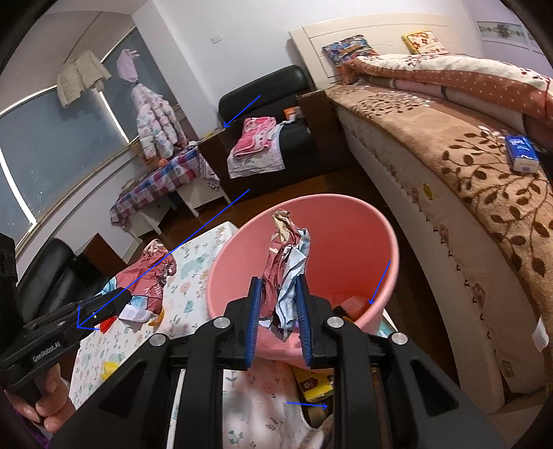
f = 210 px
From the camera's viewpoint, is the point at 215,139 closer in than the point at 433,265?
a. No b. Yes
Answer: a. No
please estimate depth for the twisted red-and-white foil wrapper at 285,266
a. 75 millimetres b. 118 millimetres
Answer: b. 118 millimetres
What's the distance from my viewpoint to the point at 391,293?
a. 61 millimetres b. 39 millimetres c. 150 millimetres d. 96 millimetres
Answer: c. 150 millimetres
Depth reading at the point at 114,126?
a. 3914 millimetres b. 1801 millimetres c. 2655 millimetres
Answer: b. 1801 millimetres
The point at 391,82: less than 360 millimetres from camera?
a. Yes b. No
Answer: b. No
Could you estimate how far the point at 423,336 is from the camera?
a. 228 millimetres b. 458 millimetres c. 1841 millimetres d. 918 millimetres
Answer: b. 458 millimetres
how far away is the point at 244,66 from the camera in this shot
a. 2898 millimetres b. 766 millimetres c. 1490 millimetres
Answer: c. 1490 millimetres
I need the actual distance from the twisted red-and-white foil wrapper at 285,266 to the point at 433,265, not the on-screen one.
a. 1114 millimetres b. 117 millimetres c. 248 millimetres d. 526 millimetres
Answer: d. 526 millimetres
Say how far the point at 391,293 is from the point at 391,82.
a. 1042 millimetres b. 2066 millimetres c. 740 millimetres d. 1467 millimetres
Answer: a. 1042 millimetres
